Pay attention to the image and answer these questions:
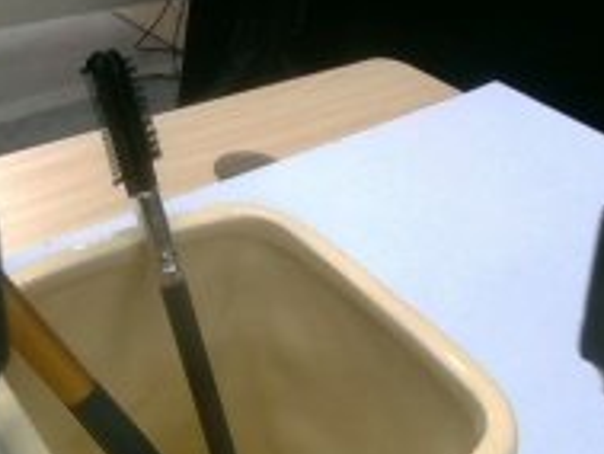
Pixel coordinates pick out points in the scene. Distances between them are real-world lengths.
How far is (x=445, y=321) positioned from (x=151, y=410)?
0.173 m

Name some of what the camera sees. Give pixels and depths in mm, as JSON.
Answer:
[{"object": "cup", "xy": [442, 394], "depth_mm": 138}, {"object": "black spoolie brush", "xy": [129, 129], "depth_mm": 128}]

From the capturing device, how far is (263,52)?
1.483 m

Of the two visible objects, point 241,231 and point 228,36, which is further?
point 228,36

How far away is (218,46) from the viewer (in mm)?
1410

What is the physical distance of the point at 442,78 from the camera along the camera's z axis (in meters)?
1.247

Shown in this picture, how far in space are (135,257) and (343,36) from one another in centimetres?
130.4

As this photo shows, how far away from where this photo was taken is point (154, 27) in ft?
6.121

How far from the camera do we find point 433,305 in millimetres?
327

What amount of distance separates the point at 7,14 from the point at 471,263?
133.0cm

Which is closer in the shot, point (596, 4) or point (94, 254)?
point (94, 254)

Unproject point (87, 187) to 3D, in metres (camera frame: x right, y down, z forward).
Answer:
(-0.118, -0.022, 0.370)

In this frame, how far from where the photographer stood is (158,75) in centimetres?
191.8

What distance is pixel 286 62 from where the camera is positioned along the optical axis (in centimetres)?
151.8

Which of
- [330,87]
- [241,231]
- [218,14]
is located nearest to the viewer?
[241,231]

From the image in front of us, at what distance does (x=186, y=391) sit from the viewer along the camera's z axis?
18.6 cm

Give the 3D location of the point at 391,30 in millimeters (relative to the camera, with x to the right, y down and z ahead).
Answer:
(162, -364, 1293)

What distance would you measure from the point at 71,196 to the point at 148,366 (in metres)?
0.214
